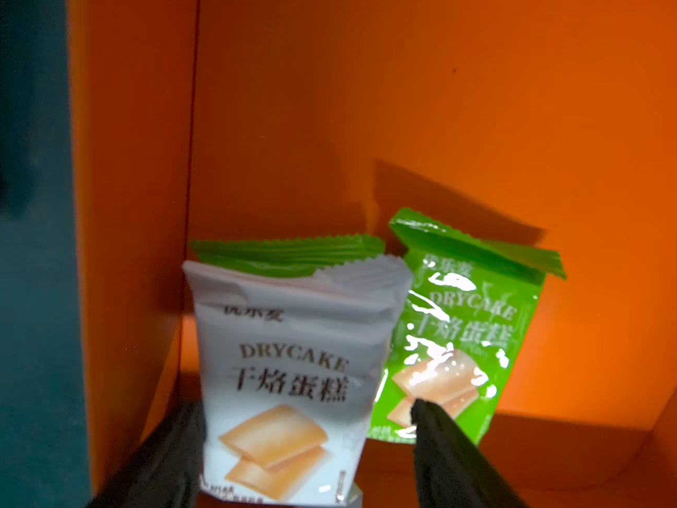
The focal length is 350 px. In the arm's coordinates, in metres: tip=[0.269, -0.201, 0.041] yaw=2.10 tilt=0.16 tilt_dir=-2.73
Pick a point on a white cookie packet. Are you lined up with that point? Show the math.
White cookie packet: pixel (290, 383)
Where the gripper would land: (309, 425)
Offset right in the picture ≈ -0.005 m
Offset up in the picture ≈ 0.017 m
Picture right, in the arm's axes = (cos(yaw), sin(yaw)) = (cos(2.10), sin(2.10)) = (-0.505, 0.863)
Picture up, in the arm's axes = (-sin(yaw), cos(yaw)) = (-0.863, -0.505)
Move = offset right × picture right + offset up × picture up = -0.005 × (-0.505, 0.863) + 0.017 × (-0.863, -0.505) = (-0.012, -0.013) m
New position = tip + move = (0.269, -0.201) + (-0.012, -0.013) = (0.257, -0.214) m
Distance to move = √((-0.012)² + (-0.013)²) = 0.018 m
Lined up (within 0.02 m)? 0.018 < 0.02, so yes
